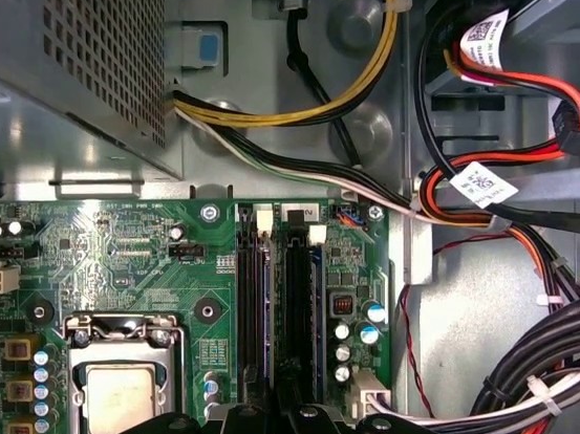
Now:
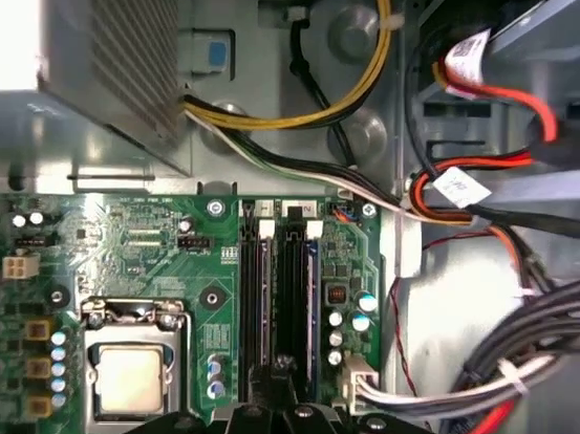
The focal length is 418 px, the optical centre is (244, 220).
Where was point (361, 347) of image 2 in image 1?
[370, 361]
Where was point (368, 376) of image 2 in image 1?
[379, 395]
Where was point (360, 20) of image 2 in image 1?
[361, 9]
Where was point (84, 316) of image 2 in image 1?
[69, 332]
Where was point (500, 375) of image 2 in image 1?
[529, 394]
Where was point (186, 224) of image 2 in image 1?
[177, 232]
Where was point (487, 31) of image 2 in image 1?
[505, 11]
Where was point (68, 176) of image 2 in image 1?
[51, 182]
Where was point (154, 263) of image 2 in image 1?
[144, 274]
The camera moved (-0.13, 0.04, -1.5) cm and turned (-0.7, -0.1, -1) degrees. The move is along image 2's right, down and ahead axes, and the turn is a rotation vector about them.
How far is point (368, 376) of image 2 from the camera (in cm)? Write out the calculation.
Match in image 1: (379, 395)
Lens distortion: small
Without the rotation = (379, 395) rotated by (0.7, 0.1, 1) degrees = (376, 391)
Disparity in y = 391 - 376 = 15 px
Pixels from centre = 391 - 220 = 171 px
Depth = (focal length * move down - pixels from centre * move ahead) / disparity = (418 * 0.04 - 171 * (-1.5)) / 15 = (16.72 - (-256.5)) / 15 = 273.22 / 15 = 18.2 cm
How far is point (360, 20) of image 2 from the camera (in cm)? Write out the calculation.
Match in image 1: (361, 9)
Lens distortion: small
Without the rotation = (361, 9) rotated by (0.7, 0.1, 1) degrees = (366, 5)
Disparity in y = 5 - 20 = -15 px
Pixels from centre = 5 - 220 = -215 px
Depth = (focal length * move down - pixels from centre * move ahead) / disparity = (418 * 0.04 - (-215) * (-1.5)) / (-15) = (16.72 - 322.5) / (-15) = -305.78 / (-15) = 20.4 cm
